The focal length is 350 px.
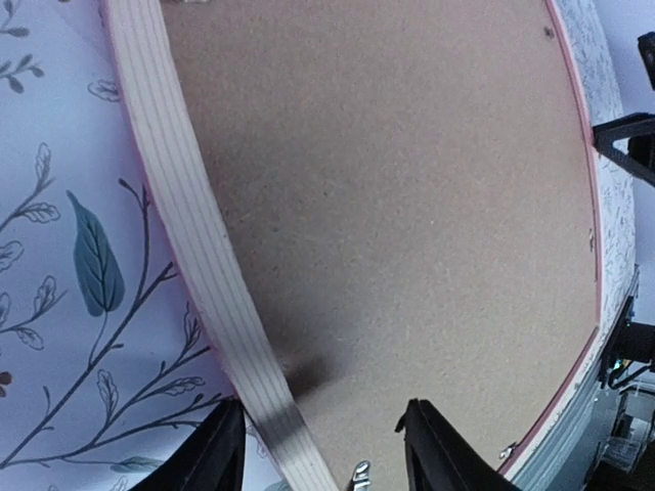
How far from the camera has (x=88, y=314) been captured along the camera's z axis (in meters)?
0.082

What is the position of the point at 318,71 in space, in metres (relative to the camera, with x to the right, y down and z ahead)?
(-0.002, -0.057, 0.108)

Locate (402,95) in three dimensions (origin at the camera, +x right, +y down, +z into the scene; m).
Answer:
(0.031, -0.058, 0.128)

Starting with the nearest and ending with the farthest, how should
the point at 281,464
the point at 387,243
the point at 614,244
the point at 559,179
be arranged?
1. the point at 281,464
2. the point at 387,243
3. the point at 559,179
4. the point at 614,244

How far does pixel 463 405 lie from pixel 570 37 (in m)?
0.387

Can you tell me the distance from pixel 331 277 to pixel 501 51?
0.175m

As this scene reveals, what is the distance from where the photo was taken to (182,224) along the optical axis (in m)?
0.082

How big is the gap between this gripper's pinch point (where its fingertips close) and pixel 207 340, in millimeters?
43

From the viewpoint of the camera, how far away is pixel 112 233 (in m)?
0.085

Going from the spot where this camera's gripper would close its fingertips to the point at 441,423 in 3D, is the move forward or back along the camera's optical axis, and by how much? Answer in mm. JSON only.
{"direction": "back", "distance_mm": 18}

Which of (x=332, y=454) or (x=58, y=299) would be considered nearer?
(x=58, y=299)

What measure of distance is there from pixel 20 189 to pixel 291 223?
0.268 ft

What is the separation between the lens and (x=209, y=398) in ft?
0.332

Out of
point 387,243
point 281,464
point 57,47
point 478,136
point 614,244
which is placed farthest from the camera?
point 614,244

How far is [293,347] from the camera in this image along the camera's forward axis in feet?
0.351

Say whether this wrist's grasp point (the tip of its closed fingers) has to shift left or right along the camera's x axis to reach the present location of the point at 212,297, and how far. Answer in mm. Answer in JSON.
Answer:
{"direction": "left", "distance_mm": 28}

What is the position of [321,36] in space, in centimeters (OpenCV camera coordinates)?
(-0.1, -7.2, 10.8)

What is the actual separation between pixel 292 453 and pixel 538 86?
261 millimetres

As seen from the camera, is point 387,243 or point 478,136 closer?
point 387,243

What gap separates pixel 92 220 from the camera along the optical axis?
82 mm

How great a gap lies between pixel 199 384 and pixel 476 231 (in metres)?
0.134

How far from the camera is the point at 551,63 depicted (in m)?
0.216

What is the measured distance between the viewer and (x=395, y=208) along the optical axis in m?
0.127

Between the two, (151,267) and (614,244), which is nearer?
(151,267)

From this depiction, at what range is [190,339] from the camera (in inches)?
3.85

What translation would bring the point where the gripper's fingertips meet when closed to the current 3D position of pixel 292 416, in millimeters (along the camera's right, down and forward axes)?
(-10, 3, 6)

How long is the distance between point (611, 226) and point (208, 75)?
1.572 ft
